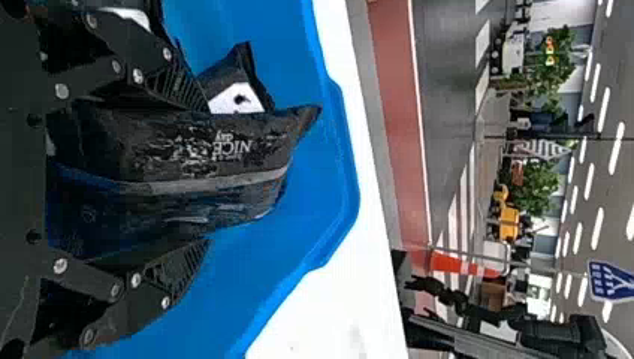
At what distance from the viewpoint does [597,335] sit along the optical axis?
1467mm

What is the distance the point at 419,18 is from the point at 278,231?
341.7 centimetres

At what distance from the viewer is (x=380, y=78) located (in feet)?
8.365

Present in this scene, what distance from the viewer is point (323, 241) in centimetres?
25.8

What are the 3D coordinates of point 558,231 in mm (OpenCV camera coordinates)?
(8374, 1839, 11131)

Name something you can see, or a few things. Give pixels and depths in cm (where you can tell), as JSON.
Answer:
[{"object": "white label", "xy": [241, 96], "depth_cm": 23.2}, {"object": "black packet", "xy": [231, 153]}]

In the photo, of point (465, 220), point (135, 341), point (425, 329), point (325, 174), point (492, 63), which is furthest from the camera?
point (492, 63)

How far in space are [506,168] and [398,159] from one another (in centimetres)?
967.6

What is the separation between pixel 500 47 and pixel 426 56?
6187 millimetres

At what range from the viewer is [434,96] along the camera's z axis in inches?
147.29

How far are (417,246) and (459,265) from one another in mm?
700

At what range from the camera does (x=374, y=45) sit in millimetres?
2422

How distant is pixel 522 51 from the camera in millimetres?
7815

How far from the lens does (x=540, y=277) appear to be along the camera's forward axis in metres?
10.185

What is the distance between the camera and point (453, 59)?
14.752 ft

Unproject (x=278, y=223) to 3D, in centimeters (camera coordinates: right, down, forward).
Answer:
(-3.2, 3.8, 27.3)

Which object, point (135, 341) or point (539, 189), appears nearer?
point (135, 341)

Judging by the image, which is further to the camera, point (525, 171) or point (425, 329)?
point (525, 171)
